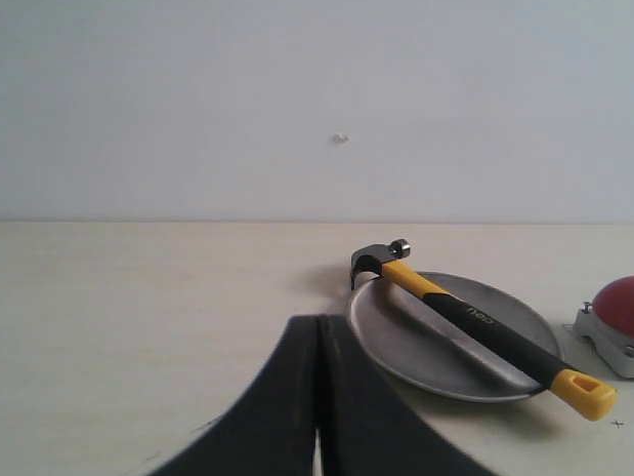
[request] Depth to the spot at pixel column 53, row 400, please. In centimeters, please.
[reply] About 38.9 centimeters.
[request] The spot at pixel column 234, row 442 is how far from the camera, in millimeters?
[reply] About 69 millimeters.
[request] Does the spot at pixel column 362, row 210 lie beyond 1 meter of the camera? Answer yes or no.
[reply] No.
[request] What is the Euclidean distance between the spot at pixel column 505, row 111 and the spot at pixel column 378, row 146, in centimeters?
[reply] About 17.7 centimeters.
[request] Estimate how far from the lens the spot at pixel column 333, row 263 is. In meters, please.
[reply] About 0.611 meters.
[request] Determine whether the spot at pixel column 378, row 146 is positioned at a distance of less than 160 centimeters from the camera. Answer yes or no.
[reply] Yes.
